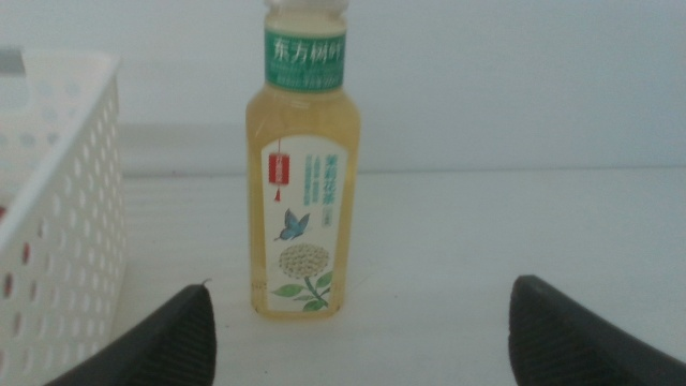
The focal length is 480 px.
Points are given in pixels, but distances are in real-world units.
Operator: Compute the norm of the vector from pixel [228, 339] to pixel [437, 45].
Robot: 30.3cm.
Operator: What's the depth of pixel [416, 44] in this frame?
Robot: 43.0cm.
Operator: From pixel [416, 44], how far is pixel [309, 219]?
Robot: 23.5cm.
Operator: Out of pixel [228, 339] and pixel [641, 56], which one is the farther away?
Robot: Pixel [641, 56].
